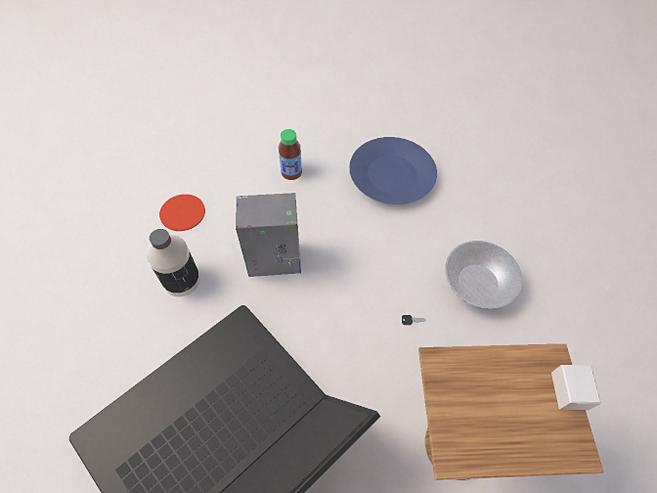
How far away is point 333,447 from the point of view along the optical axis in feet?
1.87

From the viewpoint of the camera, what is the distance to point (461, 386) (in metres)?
0.55

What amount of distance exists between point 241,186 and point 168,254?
0.27 meters

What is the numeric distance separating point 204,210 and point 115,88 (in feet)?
1.40

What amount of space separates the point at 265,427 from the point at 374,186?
509mm

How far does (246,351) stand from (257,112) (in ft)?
1.85

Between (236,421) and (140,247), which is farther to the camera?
(140,247)

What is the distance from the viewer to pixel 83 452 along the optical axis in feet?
2.36

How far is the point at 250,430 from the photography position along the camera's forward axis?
735 mm

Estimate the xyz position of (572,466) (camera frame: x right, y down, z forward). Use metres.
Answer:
(0.257, 0.231, 0.505)

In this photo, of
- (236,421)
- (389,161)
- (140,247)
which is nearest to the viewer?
(236,421)

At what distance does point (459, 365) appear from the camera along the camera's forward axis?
0.56 m

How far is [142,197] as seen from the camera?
97.9cm

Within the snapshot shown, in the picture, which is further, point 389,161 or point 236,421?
point 389,161

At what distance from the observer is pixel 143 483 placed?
69.7 cm

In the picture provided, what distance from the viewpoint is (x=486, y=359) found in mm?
565

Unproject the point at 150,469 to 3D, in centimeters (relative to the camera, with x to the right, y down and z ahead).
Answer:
(-25.5, 31.8, 70.8)

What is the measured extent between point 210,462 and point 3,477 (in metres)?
0.29

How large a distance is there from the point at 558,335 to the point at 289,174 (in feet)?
1.92

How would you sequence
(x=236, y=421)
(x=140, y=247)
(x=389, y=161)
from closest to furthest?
1. (x=236, y=421)
2. (x=140, y=247)
3. (x=389, y=161)

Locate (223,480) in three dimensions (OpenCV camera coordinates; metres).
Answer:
(-0.149, 0.333, 0.700)

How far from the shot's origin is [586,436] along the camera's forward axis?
1.706 ft
